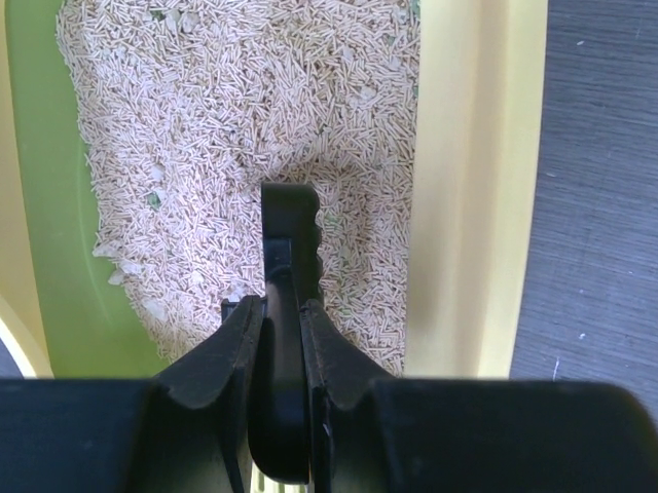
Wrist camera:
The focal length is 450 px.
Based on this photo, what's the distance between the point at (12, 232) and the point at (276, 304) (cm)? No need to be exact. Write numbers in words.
twenty centimetres
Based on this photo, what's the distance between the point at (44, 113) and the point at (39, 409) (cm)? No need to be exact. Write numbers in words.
twenty-nine centimetres
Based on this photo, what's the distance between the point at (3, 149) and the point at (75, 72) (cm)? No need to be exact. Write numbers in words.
seven centimetres
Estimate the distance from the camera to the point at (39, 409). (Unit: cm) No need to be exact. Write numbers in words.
three centimetres
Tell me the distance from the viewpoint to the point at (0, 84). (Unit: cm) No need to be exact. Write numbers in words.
twenty-three centimetres
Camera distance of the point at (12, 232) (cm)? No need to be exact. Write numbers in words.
twenty-four centimetres
